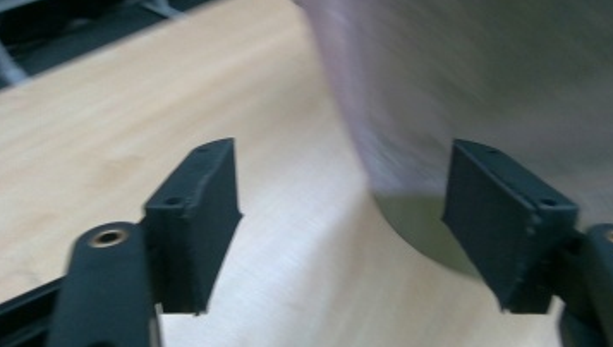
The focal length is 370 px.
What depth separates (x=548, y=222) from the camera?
6.8cm

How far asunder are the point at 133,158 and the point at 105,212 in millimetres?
50

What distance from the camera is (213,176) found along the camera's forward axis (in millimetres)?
86

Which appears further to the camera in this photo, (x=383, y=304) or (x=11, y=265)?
(x=11, y=265)

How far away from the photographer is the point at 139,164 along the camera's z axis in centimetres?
27.6

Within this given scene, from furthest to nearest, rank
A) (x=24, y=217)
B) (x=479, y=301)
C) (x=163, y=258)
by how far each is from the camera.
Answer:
(x=24, y=217) > (x=479, y=301) > (x=163, y=258)

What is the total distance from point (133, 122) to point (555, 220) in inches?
12.25

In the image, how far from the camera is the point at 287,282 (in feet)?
0.680

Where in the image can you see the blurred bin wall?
[552, 59]

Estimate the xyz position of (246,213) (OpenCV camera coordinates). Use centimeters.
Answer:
(-3.8, 2.6, 24.0)

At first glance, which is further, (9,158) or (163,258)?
(9,158)

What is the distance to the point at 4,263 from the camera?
225 mm

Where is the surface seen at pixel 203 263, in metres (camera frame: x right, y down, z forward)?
(-0.022, 0.020, 0.082)

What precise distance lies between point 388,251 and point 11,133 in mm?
315

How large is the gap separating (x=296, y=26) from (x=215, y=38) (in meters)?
0.091

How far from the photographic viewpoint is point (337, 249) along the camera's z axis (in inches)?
8.63

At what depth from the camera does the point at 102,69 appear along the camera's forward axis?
0.372 m

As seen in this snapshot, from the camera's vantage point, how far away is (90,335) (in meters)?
0.051
